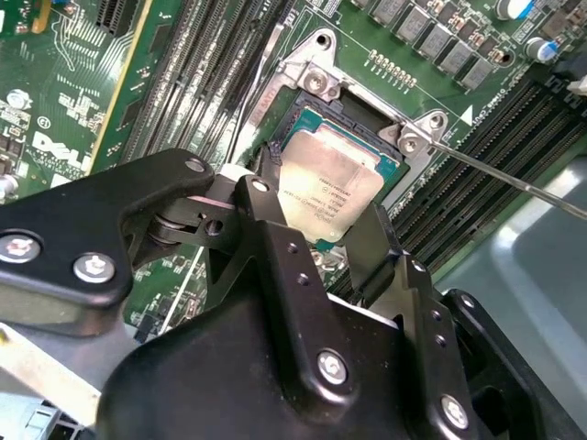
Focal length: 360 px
Input: How far from the socket at pixel (313, 73) is the point at (562, 384)? (in cm) Tell me briefly.
Output: Estimated: 14.1 cm.
Input: Give me the range from the camera to the socket at pixel (313, 73). (in cm) Tell me briefly.
Output: About 13.6 cm from the camera.
Input: Compute the depth of the cpu at pixel (330, 180) in camera coordinates. (in cm) Tell me briefly.
Output: Close to 15.1 cm.
Input: Need the closer of the point at (244, 115) and the point at (154, 212) to the camera. Tell me briefly.
Output: Should be the point at (154, 212).
Input: Compute the depth of the point at (562, 384) in camera coordinates. (in cm) Tell me briefly.
Output: Maybe 12.4 cm.
